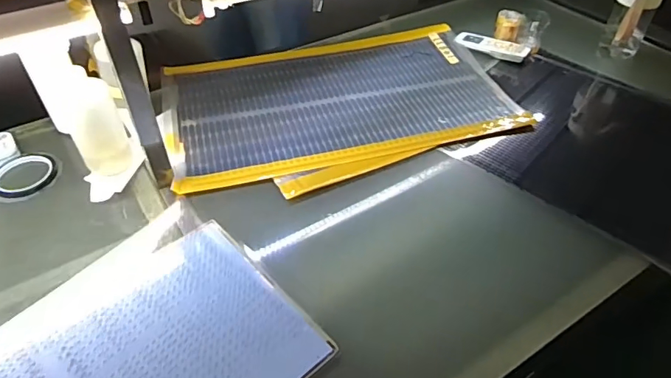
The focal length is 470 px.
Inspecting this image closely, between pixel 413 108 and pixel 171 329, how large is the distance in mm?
589

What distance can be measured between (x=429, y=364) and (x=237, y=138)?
49.2cm

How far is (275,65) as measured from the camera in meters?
1.016

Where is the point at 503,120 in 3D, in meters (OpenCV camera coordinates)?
(0.311, -0.127, 0.875)

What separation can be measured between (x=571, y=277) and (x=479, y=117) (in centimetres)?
37.3

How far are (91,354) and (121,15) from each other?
1.333 feet

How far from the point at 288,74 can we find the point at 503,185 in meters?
0.491

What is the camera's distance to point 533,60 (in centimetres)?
107.0

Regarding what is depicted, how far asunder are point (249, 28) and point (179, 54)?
1.220 ft

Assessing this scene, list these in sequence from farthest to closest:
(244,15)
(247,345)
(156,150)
(244,15) > (156,150) > (247,345)

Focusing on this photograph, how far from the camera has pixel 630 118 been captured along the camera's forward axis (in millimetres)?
924

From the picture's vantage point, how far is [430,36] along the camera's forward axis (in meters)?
1.112

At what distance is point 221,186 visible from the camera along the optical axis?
75.3 cm

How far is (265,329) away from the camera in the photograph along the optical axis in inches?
21.94

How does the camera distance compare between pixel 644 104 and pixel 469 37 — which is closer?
pixel 644 104

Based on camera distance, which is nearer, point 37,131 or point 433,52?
point 37,131

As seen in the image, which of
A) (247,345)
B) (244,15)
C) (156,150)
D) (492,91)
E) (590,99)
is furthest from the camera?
(244,15)

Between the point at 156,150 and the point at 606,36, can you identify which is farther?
the point at 606,36

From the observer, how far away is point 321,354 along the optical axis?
543 mm

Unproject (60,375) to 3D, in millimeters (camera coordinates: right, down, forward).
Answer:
(-306, 207, 525)

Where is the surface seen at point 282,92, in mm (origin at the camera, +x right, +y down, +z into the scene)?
(-105, -193, 944)

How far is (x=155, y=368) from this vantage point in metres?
0.529

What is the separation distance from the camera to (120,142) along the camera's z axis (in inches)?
29.90
